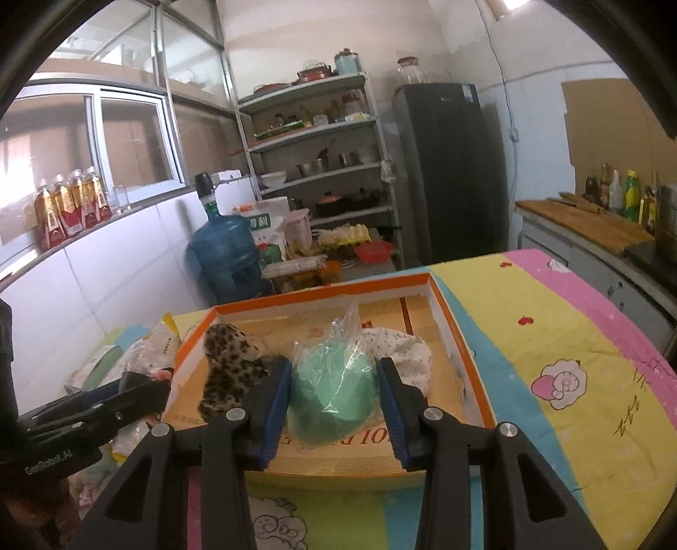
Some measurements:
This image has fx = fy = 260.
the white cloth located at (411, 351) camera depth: 20.3 centimetres
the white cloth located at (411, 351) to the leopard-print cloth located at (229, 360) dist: 14.5 centimetres
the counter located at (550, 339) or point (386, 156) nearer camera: The counter located at (550, 339)
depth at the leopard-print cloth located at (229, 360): 18.5 centimetres
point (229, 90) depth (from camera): 161.9 centimetres
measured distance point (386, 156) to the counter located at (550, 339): 180.1 centimetres
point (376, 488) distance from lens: 12.5 centimetres
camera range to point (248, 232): 99.7 centimetres
